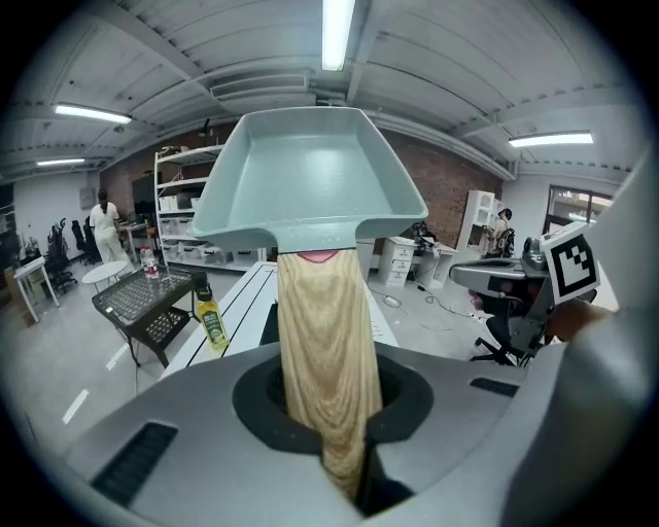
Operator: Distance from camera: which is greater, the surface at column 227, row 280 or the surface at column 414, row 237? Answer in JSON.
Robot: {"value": "surface at column 414, row 237"}
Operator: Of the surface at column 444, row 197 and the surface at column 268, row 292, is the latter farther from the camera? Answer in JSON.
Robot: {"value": false}
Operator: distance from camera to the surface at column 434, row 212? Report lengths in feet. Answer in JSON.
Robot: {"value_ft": 8.3}
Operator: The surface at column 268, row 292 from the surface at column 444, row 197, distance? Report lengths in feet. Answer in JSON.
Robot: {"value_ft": 11.0}
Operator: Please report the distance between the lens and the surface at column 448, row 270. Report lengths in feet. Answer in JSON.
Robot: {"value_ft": 7.7}
